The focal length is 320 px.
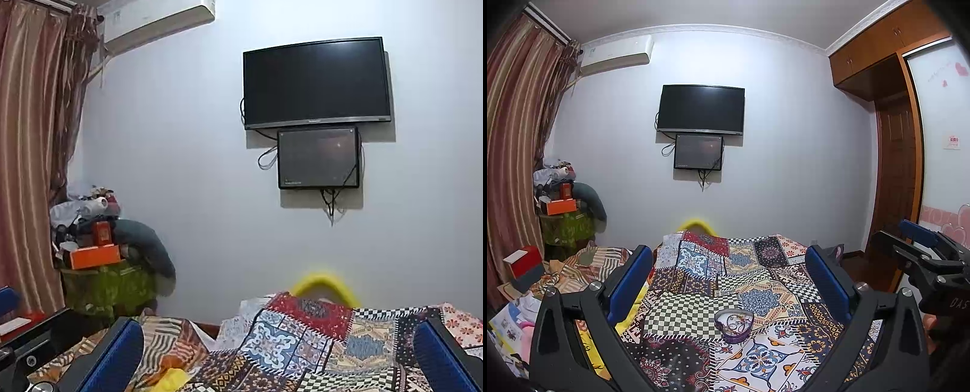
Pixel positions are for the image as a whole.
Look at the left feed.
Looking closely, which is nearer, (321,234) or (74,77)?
(321,234)

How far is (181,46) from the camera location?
1.879 m

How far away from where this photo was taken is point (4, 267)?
150.7 cm

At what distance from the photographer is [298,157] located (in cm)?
153.9

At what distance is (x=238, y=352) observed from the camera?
0.697m

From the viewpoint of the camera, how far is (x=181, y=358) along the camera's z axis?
1.049 meters

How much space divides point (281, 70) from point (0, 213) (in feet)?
5.797

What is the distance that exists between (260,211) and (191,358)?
0.868m

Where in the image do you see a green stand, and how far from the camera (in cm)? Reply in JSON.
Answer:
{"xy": [107, 283], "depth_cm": 159.2}

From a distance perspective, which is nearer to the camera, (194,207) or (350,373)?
(350,373)

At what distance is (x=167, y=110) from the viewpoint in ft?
6.324

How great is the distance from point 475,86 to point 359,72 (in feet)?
1.946

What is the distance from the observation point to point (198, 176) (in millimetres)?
1844

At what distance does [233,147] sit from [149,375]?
1.214 m

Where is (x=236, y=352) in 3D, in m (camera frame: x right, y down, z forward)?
(-0.017, 0.366, 0.703)

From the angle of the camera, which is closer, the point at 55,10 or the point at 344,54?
the point at 344,54

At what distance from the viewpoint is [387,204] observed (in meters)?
1.440

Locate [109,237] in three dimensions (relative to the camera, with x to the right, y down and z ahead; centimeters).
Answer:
(-71.2, 20.4, 163.8)
